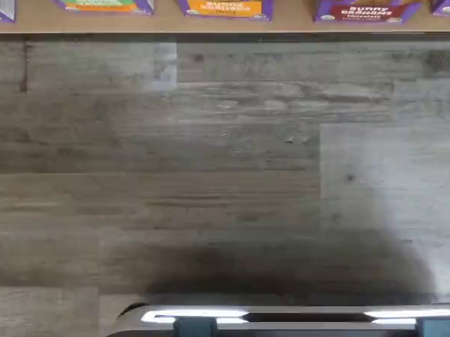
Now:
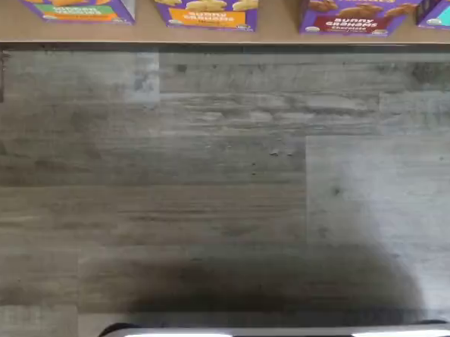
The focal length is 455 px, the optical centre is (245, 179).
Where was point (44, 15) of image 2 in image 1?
[66, 7]
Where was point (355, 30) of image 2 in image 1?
[370, 18]
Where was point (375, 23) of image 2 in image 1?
[390, 11]
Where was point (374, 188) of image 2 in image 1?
[387, 175]
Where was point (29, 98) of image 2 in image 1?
[52, 87]
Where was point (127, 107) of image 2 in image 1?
[146, 96]
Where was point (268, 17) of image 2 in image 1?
[284, 6]
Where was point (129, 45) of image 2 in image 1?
[148, 35]
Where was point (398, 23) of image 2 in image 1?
[413, 11]
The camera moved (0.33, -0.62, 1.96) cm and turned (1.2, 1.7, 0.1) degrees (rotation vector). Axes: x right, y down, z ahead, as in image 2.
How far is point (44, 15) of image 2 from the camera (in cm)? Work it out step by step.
In image 1: (66, 7)
Lens distortion: small
With the camera's turn undone = (66, 7) rotated by (-1.2, -1.7, -0.1) degrees = (51, 16)
Disparity in x = 51 - 44 = 7 px, too small to triangulate
Depth by eye ≈ 66.9 cm
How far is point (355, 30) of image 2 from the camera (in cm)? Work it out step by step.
In image 1: (370, 18)
Lens distortion: small
With the camera's turn undone = (370, 18) rotated by (-1.2, -1.7, -0.1) degrees = (354, 30)
Disparity in x = 354 - 355 = -1 px, too small to triangulate
Depth by eye ≈ 68.1 cm
